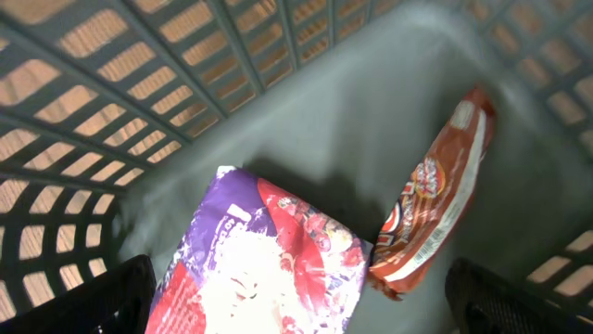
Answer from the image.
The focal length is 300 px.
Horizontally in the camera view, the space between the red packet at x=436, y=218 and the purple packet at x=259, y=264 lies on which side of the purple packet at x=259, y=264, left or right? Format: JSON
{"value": "right"}
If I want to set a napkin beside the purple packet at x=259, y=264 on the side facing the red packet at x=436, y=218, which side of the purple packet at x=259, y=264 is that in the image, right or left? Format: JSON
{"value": "right"}
